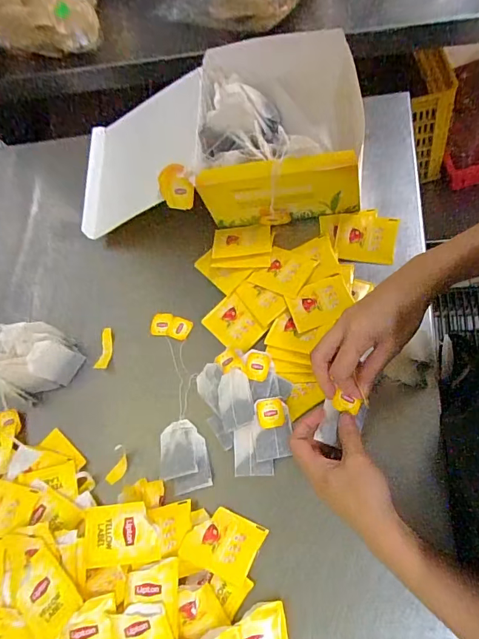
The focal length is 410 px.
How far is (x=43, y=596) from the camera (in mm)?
392

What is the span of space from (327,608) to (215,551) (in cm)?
12.0

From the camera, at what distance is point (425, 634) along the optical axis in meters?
0.30

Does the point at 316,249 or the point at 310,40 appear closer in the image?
the point at 316,249

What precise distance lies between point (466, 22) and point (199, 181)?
568mm

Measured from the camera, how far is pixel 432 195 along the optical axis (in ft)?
4.50

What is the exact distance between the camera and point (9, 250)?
71.0cm

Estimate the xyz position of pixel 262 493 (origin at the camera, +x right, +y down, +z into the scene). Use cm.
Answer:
(2.6, 18.1, 39.8)

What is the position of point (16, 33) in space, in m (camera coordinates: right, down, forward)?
(-0.349, -0.460, 0.875)

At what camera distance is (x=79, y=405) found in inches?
21.03

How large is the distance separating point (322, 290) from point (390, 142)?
24.2 cm

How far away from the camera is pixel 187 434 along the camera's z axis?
455 mm

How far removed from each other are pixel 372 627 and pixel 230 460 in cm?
20.9

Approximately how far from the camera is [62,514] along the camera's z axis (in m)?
0.44

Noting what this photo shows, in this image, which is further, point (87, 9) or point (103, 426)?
point (87, 9)

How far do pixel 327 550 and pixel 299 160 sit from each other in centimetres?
40.6

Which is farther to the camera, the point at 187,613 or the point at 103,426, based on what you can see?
the point at 103,426

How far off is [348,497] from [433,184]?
135.0 centimetres

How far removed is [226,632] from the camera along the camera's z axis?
1.105 feet

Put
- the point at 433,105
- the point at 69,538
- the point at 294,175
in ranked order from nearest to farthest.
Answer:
the point at 69,538 < the point at 294,175 < the point at 433,105

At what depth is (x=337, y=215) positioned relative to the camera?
0.52 metres

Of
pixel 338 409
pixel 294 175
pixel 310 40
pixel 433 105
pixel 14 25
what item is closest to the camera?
pixel 338 409

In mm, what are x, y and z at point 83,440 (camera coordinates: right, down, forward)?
(-170, 148, 506)
